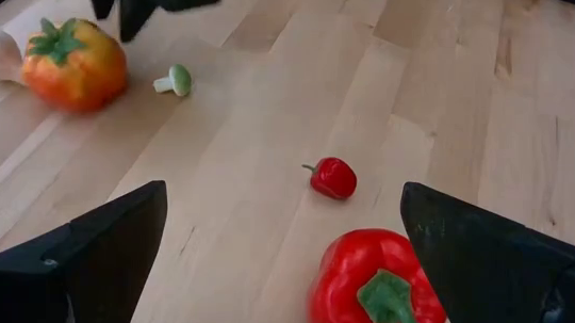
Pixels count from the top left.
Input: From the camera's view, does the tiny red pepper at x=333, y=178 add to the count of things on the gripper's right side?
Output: yes
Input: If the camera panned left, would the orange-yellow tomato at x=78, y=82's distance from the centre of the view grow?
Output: no
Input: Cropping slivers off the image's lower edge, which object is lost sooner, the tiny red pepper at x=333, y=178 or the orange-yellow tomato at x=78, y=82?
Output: the tiny red pepper
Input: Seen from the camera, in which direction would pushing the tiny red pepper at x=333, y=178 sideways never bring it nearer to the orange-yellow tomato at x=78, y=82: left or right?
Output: right
